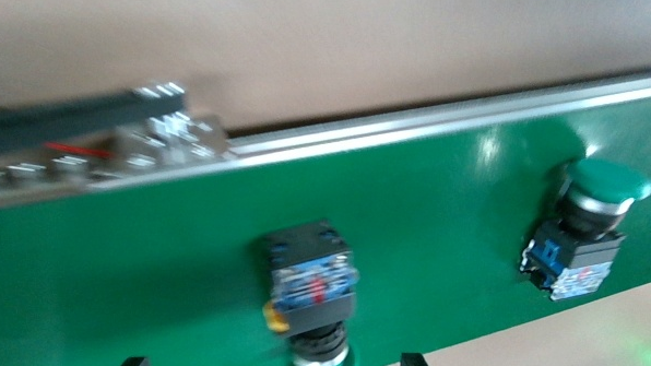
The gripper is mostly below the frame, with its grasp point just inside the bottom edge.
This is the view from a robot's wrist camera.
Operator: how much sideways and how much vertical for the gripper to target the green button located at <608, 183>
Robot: To point right at the green button located at <608, 183>, I need to shift 16.6 centimeters right and 6.9 centimeters up.
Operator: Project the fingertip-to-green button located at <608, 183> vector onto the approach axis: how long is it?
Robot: The along-axis distance from the fingertips to the green button located at <608, 183> works out to 5.7 centimeters.
